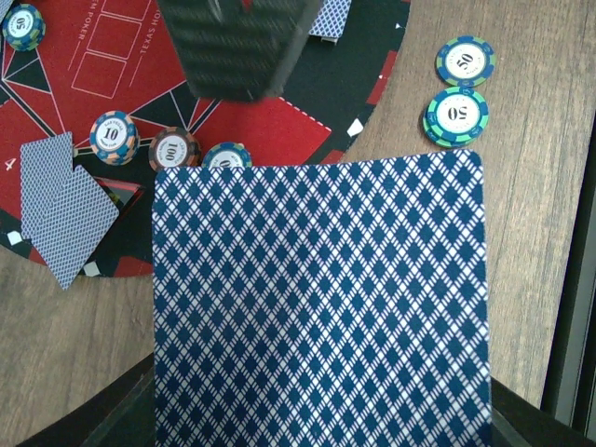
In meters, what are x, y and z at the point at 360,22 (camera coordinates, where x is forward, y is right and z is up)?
(0.280, 0.046, 0.157)

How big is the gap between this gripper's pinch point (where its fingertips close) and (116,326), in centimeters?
24.8

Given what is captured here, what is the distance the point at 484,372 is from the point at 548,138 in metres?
0.247

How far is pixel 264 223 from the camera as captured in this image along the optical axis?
69 millimetres

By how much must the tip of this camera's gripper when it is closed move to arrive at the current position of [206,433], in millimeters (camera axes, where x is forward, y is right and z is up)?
(-27, -19, -4)

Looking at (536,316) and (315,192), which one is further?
(536,316)

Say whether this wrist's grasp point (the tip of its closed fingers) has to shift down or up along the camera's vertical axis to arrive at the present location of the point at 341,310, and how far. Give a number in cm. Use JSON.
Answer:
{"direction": "up", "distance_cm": 2.0}

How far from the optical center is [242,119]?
11.33 inches

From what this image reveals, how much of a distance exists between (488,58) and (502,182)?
0.090 metres

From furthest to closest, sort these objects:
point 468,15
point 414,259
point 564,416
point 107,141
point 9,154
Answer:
point 9,154, point 107,141, point 468,15, point 564,416, point 414,259

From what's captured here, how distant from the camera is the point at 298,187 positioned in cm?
6.9

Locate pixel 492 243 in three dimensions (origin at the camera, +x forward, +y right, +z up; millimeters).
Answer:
(246, 129, -11)

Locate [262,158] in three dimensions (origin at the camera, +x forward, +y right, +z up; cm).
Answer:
(28.1, -3.0, 5.2)

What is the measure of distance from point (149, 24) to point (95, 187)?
15.2cm

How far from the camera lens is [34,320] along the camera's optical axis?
0.303m

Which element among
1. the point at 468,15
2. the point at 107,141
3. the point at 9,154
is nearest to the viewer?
the point at 468,15

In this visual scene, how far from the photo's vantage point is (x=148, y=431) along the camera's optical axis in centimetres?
6.9

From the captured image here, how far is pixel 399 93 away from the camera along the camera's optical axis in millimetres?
269

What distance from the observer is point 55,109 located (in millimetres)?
323

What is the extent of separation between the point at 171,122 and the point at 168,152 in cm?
3.4

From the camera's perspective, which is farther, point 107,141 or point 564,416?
point 107,141

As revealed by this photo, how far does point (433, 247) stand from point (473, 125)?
21.9cm

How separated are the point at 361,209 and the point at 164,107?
0.285m

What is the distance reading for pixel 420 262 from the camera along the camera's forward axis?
63mm

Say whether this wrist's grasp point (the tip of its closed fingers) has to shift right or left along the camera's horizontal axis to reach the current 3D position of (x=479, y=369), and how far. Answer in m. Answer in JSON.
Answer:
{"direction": "right", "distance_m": 0.030}

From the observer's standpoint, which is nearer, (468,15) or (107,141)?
(468,15)

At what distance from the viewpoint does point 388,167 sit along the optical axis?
0.065m
